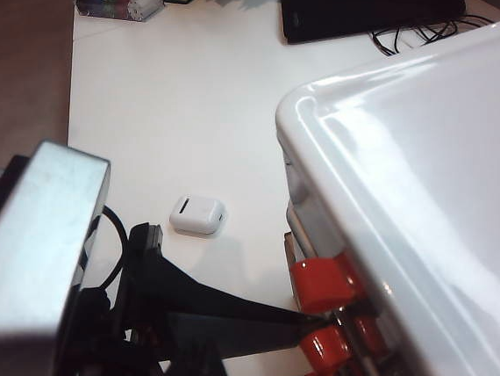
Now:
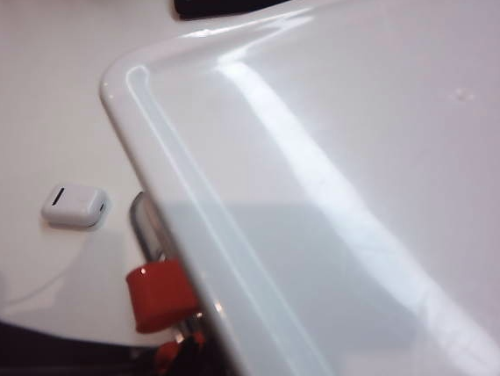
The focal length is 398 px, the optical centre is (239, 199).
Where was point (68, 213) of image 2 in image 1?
[193, 221]
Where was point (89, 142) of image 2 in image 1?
[208, 158]
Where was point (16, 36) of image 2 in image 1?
[141, 63]
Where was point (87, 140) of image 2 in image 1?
[205, 156]
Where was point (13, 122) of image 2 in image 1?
[142, 139]
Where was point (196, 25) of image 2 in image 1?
[304, 48]
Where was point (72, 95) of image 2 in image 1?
[191, 115]
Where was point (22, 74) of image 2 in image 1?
[148, 97]
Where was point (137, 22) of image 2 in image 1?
[247, 48]
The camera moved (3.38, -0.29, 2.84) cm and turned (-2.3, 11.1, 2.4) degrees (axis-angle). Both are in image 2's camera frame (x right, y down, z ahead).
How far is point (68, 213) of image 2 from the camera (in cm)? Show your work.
Match in image 1: (193, 221)
Lens distortion: small
Without the rotation = (193, 221) rotated by (2.3, -11.1, -2.4) degrees = (113, 209)
Parallax in x = 113 - 68 = 45 px
Pixels from centre = 113 - 239 = -126 px
Depth = (focal length × move right - pixels from centre × move ahead) / parallax = (398 × 3.38 - (-126) × 2.84) / 45 = (1345.24 - (-357.84)) / 45 = 1703.08 / 45 = 37.8 cm
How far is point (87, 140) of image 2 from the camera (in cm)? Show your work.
Match in image 1: (205, 156)
Lens distortion: small
Without the rotation = (205, 156) rotated by (2.3, -11.1, -2.4) degrees = (122, 141)
Parallax in x = 122 - 87 = 35 px
Pixels from centre = 122 - 239 = -117 px
Depth = (focal length × move right - pixels from centre × move ahead) / parallax = (398 × 3.38 - (-117) × 2.84) / 35 = (1345.24 - (-332.28)) / 35 = 1677.52 / 35 = 47.9 cm
